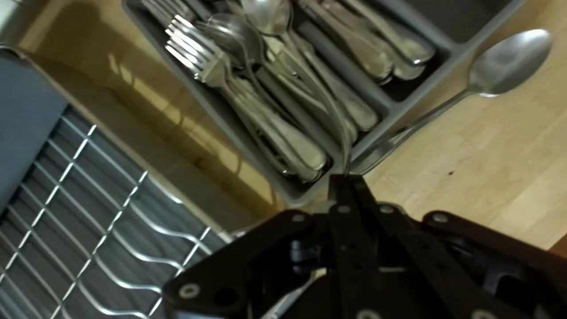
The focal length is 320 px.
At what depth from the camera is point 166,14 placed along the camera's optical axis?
0.366 meters

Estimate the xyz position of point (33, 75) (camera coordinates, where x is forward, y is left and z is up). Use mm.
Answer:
(302, 234, 79)

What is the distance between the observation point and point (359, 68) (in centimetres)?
29.4

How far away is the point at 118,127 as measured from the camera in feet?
0.891

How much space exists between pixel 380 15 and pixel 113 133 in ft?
0.811

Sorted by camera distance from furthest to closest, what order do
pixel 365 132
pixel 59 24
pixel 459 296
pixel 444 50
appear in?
1. pixel 59 24
2. pixel 365 132
3. pixel 444 50
4. pixel 459 296

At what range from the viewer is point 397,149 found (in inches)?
12.30

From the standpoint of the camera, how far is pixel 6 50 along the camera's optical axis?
0.282 metres

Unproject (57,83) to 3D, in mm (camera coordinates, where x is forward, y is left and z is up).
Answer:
(274, 192, 66)

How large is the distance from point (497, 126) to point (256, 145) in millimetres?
221

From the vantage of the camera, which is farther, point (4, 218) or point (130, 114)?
point (4, 218)

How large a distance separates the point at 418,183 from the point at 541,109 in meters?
0.120

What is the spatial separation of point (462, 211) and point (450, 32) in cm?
16.3

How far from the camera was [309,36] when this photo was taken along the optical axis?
0.316 meters

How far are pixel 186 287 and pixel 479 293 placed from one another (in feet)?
0.237

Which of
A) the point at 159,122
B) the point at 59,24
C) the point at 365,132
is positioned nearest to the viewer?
the point at 365,132

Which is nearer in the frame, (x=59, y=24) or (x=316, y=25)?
(x=316, y=25)

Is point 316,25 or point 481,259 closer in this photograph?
point 481,259

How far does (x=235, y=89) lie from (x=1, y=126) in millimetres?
223

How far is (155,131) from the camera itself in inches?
15.20

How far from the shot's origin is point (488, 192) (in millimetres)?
289

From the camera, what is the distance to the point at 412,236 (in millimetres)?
102

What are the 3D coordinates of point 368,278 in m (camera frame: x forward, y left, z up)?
(0.082, -0.021, -0.030)
